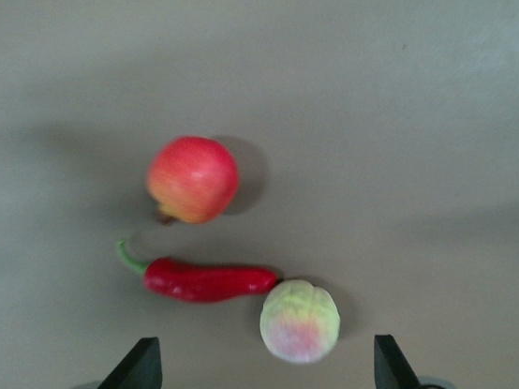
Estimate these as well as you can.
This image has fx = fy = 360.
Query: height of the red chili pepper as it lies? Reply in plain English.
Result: The red chili pepper rises 38 millimetres from the table.
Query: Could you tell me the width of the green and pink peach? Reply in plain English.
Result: Side to side, the width of the green and pink peach is about 74 millimetres.
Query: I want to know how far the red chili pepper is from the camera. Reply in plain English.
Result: The picture puts the red chili pepper at a depth of 356 millimetres.
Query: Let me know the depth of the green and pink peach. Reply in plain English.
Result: From where the picture was taken, the green and pink peach is about 323 millimetres away.
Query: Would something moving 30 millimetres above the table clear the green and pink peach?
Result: No
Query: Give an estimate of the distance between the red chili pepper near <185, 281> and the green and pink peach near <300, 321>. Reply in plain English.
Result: The actual distance between the red chili pepper near <185, 281> and the green and pink peach near <300, 321> is close to 121 millimetres.
